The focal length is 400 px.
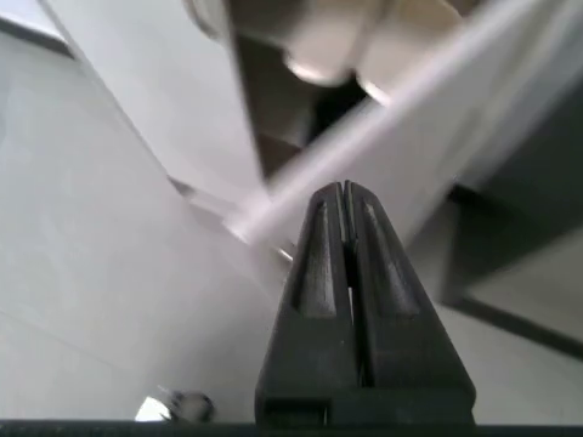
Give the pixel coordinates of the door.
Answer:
(415, 134)

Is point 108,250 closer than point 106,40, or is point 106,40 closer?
point 106,40

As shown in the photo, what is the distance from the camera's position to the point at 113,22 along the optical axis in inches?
16.75

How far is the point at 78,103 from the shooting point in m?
1.245

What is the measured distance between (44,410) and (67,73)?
3.184 feet

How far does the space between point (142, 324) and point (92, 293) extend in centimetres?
16.3

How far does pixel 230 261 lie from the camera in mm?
1057

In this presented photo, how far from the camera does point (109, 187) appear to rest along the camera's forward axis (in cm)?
114.9

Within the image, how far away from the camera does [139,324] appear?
1.034m

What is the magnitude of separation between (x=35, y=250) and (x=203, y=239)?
46.2 cm

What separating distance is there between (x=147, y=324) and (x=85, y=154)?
1.766 feet

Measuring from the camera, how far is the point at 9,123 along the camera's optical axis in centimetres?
124.9

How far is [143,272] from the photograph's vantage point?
106.9 centimetres

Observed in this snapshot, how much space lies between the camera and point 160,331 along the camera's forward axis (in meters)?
1.024

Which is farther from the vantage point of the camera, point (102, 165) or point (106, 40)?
point (102, 165)

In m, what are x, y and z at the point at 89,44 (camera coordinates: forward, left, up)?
(0.485, 0.242, 0.209)

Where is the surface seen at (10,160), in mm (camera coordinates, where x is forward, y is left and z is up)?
(1204, 824, 170)

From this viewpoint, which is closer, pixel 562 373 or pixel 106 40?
pixel 106 40
